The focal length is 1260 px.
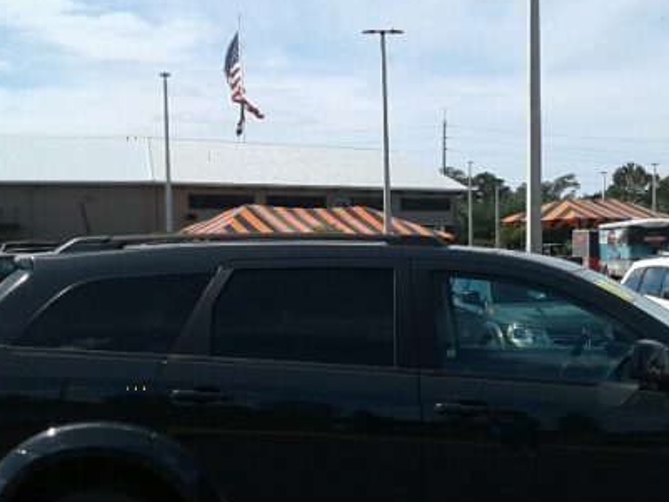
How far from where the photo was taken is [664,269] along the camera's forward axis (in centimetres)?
1583

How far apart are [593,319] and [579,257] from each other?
51.6 m

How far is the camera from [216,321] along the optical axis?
18.9 feet

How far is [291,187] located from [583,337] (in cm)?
5990

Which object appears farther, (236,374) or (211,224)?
(211,224)

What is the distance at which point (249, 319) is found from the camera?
5.74m

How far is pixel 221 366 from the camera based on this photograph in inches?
222

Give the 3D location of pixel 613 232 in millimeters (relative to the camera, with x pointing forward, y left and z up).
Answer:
(52016, -11674, 786)

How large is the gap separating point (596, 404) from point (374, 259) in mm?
1209

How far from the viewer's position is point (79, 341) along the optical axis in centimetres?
580

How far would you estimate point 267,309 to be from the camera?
5744 millimetres

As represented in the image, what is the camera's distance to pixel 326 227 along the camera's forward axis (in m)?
37.0

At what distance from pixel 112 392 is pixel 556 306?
6.58 feet

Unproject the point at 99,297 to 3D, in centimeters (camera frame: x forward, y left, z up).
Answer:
(588, 107, -22)

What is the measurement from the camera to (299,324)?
5703 mm

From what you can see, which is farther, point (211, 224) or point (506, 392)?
point (211, 224)

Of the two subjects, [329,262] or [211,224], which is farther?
[211,224]

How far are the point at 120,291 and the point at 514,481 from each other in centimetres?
200

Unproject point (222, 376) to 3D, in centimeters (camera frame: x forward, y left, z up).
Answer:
(561, 49, -55)

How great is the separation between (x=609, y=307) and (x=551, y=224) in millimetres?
66647

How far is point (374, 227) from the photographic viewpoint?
127ft
